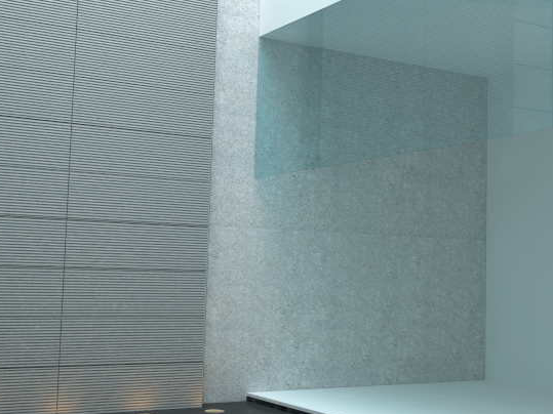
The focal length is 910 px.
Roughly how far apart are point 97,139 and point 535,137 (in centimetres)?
359

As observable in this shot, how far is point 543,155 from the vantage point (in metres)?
7.32

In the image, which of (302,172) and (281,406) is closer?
(281,406)

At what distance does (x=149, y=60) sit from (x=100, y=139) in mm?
655

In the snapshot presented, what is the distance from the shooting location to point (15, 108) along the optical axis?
5.78 meters

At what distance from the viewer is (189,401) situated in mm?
6245

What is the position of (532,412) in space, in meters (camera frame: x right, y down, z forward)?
(1.68, 1.35, 5.91)

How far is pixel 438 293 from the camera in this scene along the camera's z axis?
757 cm

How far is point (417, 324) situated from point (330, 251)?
3.37 feet

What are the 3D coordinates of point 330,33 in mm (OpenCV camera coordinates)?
(359, -1146, 5962)

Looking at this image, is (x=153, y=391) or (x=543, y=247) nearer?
(x=153, y=391)

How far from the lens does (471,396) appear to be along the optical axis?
6688 millimetres

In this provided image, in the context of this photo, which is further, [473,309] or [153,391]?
[473,309]

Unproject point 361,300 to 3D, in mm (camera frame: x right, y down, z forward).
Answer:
(677, 744, 7196)

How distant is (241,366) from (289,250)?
0.93m

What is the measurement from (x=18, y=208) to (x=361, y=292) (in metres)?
2.77

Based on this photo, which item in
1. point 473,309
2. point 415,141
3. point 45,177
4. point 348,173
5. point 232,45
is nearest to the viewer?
point 415,141

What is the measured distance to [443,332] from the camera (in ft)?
24.9

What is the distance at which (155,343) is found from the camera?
6.16m

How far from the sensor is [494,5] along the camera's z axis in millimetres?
4575

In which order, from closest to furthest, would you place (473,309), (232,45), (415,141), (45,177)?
(415,141) < (45,177) < (232,45) < (473,309)

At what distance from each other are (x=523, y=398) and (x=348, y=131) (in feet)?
8.20

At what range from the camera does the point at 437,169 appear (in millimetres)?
7638
